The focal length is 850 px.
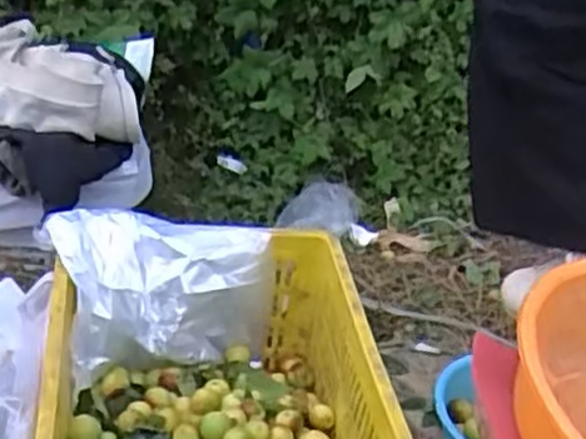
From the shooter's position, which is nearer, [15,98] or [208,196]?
[15,98]

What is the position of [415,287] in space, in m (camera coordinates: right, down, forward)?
(0.224, 0.127, 1.593)

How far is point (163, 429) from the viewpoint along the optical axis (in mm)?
971

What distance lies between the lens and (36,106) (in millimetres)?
1410

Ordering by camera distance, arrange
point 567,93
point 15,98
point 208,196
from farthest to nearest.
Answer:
point 208,196, point 15,98, point 567,93

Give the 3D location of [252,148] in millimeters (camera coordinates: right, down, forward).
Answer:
(-101, -170, 2048)

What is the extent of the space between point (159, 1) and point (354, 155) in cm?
63.3

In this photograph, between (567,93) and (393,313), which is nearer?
(567,93)

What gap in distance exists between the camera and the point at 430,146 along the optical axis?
2.11 meters

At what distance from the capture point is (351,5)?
2163 millimetres

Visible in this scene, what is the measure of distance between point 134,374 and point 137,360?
0.082 ft

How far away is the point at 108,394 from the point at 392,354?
55.4cm

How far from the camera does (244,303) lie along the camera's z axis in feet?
3.85

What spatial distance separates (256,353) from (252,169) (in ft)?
2.66

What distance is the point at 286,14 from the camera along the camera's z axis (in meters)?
2.06

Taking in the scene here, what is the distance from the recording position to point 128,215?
109.3 centimetres

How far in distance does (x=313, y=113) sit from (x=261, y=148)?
0.18 m

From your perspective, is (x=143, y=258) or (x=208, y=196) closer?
(x=143, y=258)

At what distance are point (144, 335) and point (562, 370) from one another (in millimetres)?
532

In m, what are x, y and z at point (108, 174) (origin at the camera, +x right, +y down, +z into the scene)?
(-0.327, -0.079, 1.486)

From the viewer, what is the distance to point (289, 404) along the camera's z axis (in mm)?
1043

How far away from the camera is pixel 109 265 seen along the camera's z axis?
1051 mm

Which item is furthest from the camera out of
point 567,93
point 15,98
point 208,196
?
point 208,196
